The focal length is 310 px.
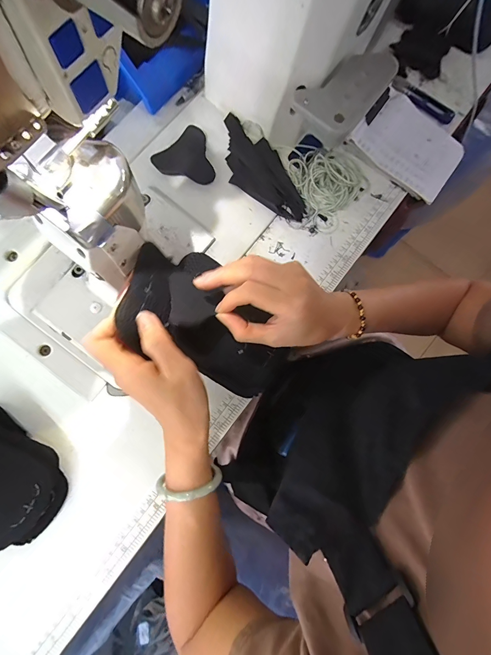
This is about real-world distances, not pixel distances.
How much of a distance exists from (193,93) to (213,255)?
216mm

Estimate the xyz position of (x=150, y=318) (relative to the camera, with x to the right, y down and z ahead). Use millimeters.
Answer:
(-75, -7, 245)

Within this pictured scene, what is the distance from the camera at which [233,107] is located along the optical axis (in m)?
0.39

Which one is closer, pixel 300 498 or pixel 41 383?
pixel 300 498

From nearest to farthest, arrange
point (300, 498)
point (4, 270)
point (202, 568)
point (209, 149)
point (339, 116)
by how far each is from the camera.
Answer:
point (300, 498) < point (202, 568) < point (339, 116) < point (4, 270) < point (209, 149)

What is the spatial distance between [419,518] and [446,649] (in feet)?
0.18

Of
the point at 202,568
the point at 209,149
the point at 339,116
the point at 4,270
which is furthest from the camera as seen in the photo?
the point at 209,149

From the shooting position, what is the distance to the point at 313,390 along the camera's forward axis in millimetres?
411

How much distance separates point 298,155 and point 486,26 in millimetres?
357

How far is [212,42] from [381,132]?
0.764 feet

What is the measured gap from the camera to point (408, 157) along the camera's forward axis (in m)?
0.41

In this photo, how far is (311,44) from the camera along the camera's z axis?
28.8cm

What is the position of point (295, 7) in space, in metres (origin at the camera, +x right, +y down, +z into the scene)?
(0.043, -0.272, 0.265)

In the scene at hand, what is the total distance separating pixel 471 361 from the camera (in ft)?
0.80

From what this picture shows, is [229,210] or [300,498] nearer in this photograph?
[300,498]

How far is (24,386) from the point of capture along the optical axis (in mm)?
352

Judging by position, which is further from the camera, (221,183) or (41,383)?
(221,183)

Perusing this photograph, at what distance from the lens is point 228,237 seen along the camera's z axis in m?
0.39

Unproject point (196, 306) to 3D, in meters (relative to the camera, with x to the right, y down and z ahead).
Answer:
(-0.046, -0.019, 0.291)

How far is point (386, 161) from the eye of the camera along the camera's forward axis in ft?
1.35

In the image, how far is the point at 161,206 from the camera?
0.38 meters

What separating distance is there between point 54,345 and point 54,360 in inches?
0.69

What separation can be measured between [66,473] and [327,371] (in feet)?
1.07
